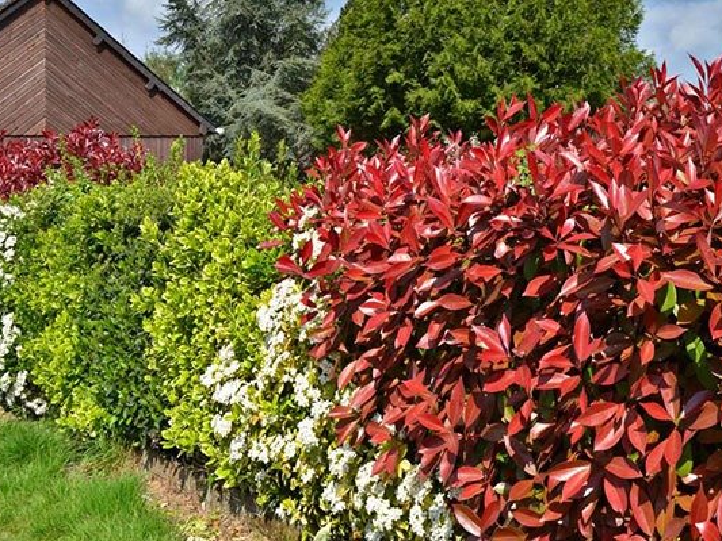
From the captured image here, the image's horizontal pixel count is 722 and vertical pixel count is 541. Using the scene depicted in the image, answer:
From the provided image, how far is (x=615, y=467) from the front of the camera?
5.70 feet

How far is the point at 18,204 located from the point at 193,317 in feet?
9.53

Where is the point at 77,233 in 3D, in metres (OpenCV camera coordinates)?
(-1.76, -0.23, 4.77)

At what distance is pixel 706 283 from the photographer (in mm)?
1609

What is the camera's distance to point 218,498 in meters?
3.82

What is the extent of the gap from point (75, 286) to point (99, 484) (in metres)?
1.43

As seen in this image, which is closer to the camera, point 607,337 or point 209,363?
point 607,337

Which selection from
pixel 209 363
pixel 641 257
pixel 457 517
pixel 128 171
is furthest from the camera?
pixel 128 171

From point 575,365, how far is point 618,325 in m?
0.14

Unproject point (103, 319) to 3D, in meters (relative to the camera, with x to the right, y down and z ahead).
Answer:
(-1.51, 0.29, 4.48)

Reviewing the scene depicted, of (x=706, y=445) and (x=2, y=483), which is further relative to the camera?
(x=2, y=483)

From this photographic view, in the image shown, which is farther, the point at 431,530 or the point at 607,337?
the point at 431,530

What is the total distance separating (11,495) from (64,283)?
141 centimetres

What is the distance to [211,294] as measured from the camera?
3578 millimetres

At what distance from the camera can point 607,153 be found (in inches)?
82.5

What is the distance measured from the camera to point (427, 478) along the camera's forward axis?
2.31 m

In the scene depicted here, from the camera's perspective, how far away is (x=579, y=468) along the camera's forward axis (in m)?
1.80

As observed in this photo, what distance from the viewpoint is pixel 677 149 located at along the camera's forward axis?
6.08ft

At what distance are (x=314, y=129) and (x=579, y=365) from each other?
21847mm

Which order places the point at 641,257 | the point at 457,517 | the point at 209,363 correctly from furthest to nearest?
the point at 209,363, the point at 457,517, the point at 641,257

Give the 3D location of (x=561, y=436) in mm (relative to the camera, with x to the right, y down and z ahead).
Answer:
(501, 415, 1921)

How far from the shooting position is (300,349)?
302 cm

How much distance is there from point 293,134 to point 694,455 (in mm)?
29298
